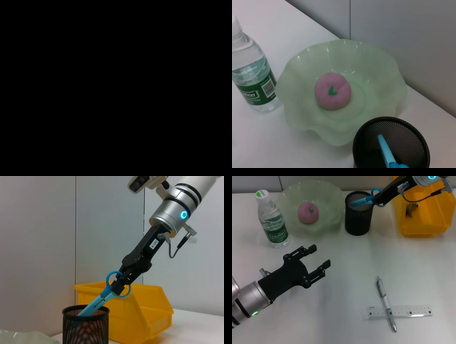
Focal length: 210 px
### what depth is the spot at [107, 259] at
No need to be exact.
71 centimetres

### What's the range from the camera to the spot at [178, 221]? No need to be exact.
38 centimetres

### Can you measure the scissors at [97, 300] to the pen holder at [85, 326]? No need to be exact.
6 centimetres

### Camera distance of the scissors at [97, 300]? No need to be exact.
38 centimetres

